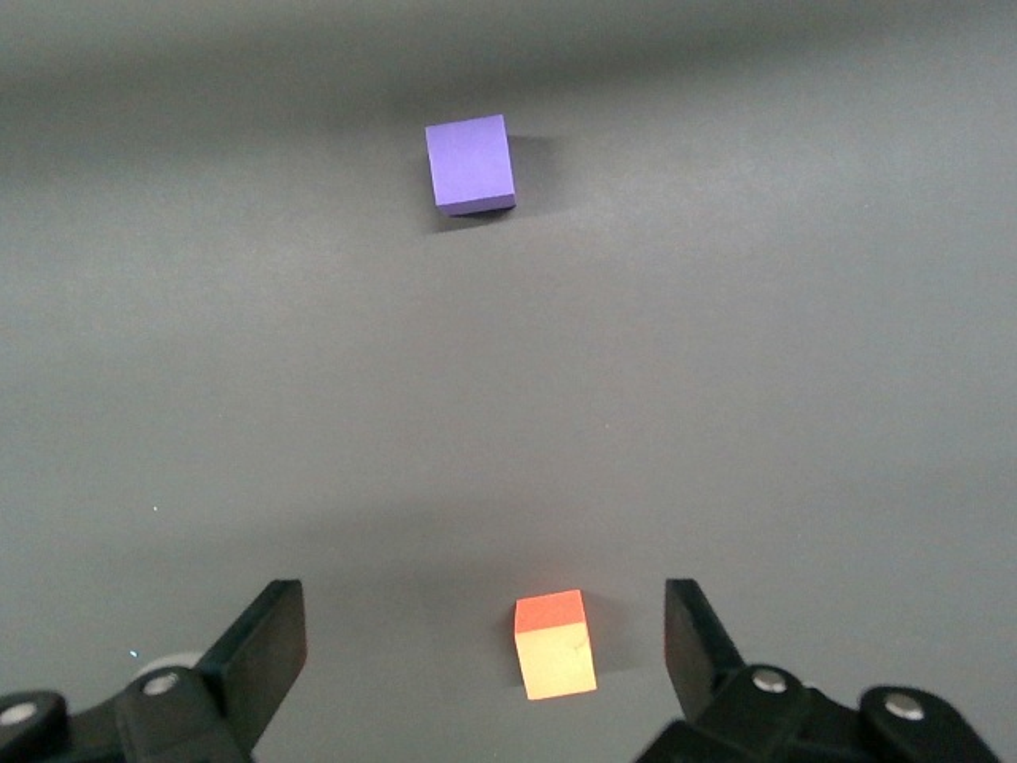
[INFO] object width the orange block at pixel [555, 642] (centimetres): 6
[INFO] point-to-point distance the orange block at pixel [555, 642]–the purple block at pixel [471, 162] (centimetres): 40
